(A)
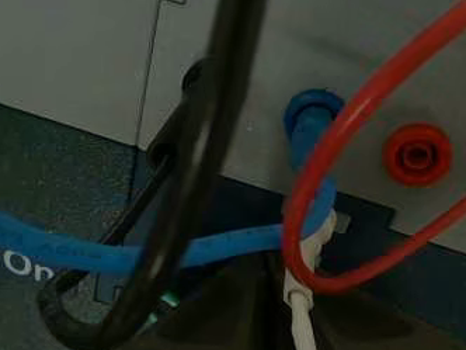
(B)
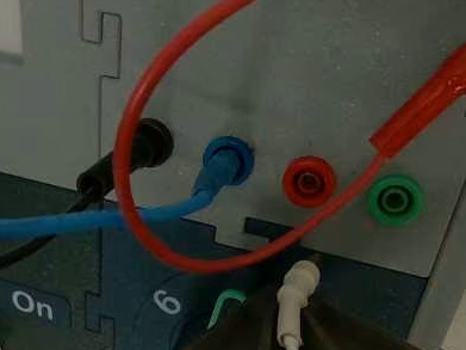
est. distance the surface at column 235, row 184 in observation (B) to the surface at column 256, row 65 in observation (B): 3.2 cm
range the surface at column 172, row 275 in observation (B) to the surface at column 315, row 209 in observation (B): 5.1 cm
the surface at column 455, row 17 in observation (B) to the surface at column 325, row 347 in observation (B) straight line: 7.6 cm
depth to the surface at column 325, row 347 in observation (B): 9.1 cm
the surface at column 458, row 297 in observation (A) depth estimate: 14.2 cm
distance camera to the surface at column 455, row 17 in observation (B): 11.2 cm
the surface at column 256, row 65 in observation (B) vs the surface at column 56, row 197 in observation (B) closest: the surface at column 256, row 65 in observation (B)
